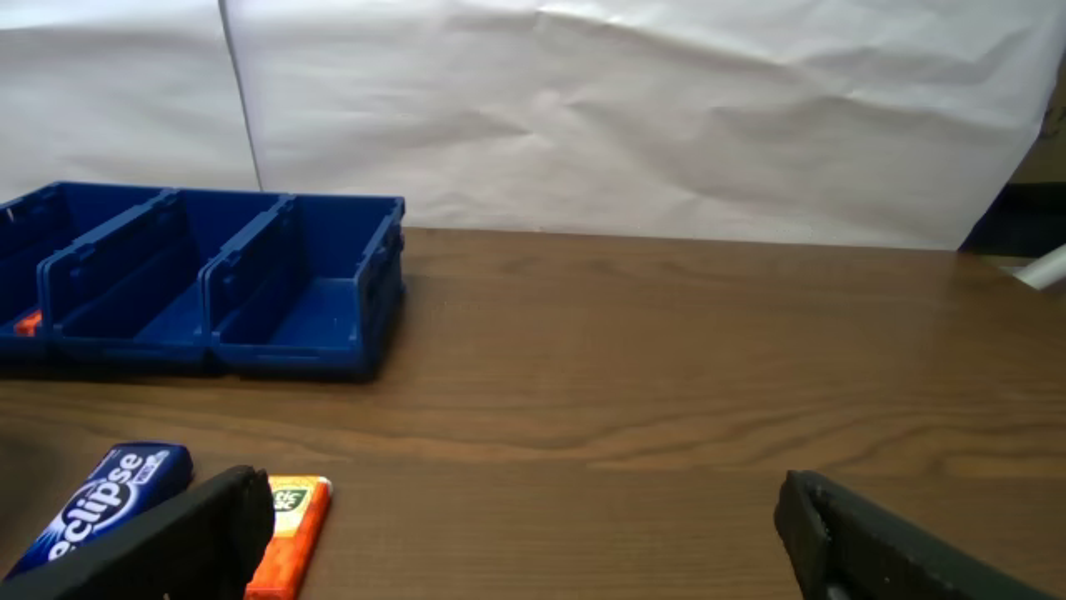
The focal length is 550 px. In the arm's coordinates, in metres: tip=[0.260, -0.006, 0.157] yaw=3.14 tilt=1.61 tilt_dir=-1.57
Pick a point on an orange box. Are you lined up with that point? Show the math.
Orange box: at (293, 510)
Going straight down, the gripper lands: below the image
Gap right in the image ≈ -0.114 m
Gap up in the image ≈ 0.091 m
Image right, in the arm's axes = (cos(yaw), sin(yaw)) = (cos(3.14), sin(3.14)) = (-1.000, 0.002)
Image up, in the arm's axes = (-sin(yaw), cos(yaw)) = (-0.002, -1.000)
Move = gap right × image right + gap up × image up = -0.114 × (-1.000, 0.002) + 0.091 × (-0.002, -1.000) = (0.114, -0.091) m
Goal = tip + move = (0.260, -0.006) + (0.114, -0.091) = (0.374, -0.097) m
Distance to move = √(0.114² + (-0.091)²) = 0.146 m
Lined up (within 0.02 m)? 0.146 ≥ 0.02, so no
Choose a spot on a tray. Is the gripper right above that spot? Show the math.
Tray: at (202, 274)
Going straight down, the gripper lands: below the image
Gap right in the image ≈ -0.205 m
Gap up in the image ≈ 0.199 m
Image right, in the arm's axes = (cos(yaw), sin(yaw)) = (cos(3.14), sin(3.14)) = (-1.000, 0.002)
Image up, in the arm's axes = (-sin(yaw), cos(yaw)) = (-0.002, -1.000)
Move = gap right × image right + gap up × image up = -0.205 × (-1.000, 0.002) + 0.199 × (-0.002, -1.000) = (0.205, -0.199) m
Goal = tip + move = (0.260, -0.006) + (0.205, -0.199) = (0.465, -0.205) m
Distance to move = √(0.205² + (-0.199)²) = 0.286 m
Lined up (within 0.02 m)? 0.286 ≥ 0.02, so no
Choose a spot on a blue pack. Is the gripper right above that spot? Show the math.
Blue pack: at (107, 499)
Going straight down, the gripper lands: below the image
Gap right in the image ≈ -0.193 m
Gap up in the image ≈ 0.080 m
Image right, in the arm's axes = (cos(yaw), sin(yaw)) = (cos(3.14), sin(3.14)) = (-1.000, 0.002)
Image up, in the arm's axes = (-sin(yaw), cos(yaw)) = (-0.002, -1.000)
Move = gap right × image right + gap up × image up = -0.193 × (-1.000, 0.002) + 0.080 × (-0.002, -1.000) = (0.193, -0.080) m
Goal = tip + move = (0.260, -0.006) + (0.193, -0.080) = (0.453, -0.086) m
Distance to move = √(0.193² + (-0.080)²) = 0.209 m
Lined up (within 0.02 m)? 0.209 ≥ 0.02, so no
